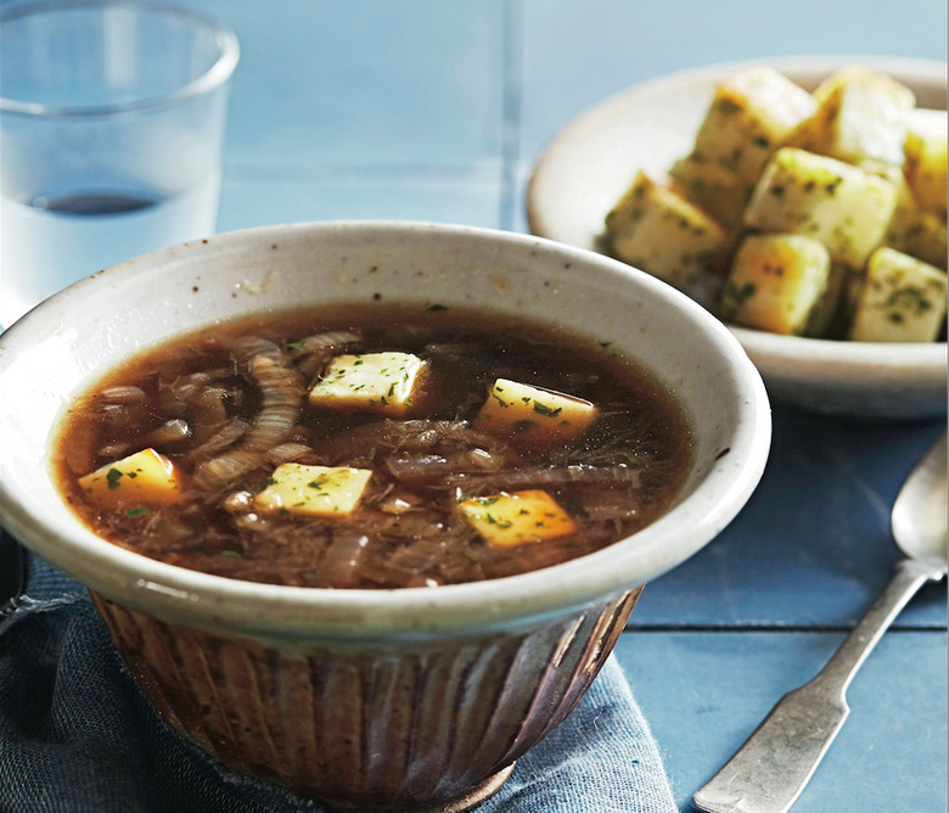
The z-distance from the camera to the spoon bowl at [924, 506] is 46.6 centimeters.
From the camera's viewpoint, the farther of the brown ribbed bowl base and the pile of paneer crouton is the pile of paneer crouton.
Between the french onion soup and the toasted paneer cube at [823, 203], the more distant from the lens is the toasted paneer cube.
